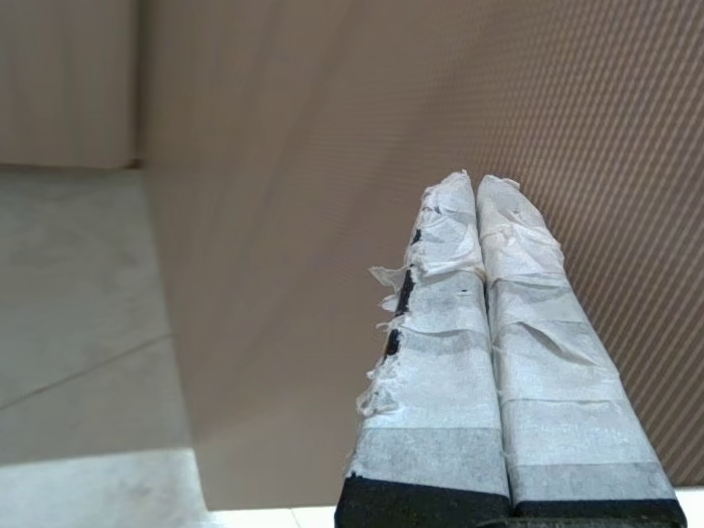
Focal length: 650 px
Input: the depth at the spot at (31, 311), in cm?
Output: 78.0
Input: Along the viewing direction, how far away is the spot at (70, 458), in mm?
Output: 743
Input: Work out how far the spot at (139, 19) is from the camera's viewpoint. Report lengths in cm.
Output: 58.2
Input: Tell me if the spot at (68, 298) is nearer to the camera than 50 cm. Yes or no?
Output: no
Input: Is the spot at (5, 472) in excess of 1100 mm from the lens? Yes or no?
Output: no
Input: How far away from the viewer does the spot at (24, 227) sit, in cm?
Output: 80.9
